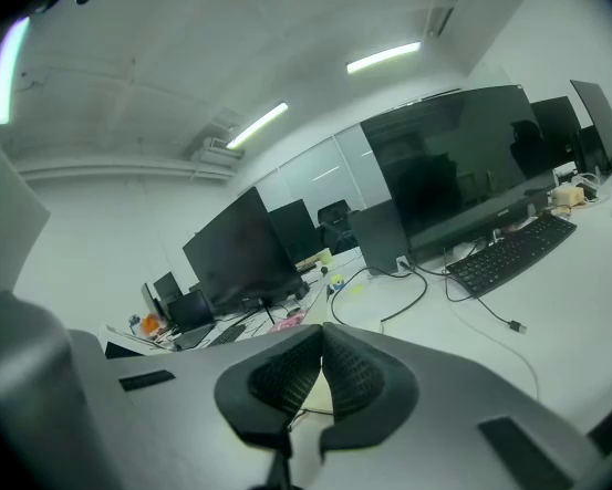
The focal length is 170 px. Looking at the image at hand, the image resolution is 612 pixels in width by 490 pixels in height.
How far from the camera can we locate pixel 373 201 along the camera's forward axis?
9.314 ft

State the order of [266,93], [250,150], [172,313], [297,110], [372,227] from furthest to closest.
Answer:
[250,150] > [297,110] > [266,93] > [172,313] > [372,227]

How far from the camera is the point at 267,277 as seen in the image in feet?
2.027

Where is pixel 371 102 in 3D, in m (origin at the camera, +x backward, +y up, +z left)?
(-2.389, 2.637, -1.154)

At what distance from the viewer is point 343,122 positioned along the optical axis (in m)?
2.669

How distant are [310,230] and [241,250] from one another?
1.901 feet

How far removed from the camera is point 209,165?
313.7cm

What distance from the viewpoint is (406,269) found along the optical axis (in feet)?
1.753

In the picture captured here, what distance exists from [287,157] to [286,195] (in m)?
0.777

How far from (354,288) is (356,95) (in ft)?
11.726

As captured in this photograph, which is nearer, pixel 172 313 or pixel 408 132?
pixel 408 132

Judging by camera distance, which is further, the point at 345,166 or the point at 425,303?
the point at 345,166

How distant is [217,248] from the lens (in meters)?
0.688

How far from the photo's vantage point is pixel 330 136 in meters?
2.821

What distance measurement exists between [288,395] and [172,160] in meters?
3.605

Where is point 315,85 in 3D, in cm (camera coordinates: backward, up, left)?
(-261.9, 320.9, -13.6)

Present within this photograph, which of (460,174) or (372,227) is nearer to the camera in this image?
(460,174)

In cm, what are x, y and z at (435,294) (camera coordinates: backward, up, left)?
(-34.9, -12.9, -32.5)

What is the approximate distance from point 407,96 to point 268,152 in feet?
9.763

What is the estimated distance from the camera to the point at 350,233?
153.2 centimetres

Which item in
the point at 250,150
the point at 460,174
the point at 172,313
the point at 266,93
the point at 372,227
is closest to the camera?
the point at 460,174

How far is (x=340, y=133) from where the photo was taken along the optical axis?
9.035ft

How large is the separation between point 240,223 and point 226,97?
10.363 feet
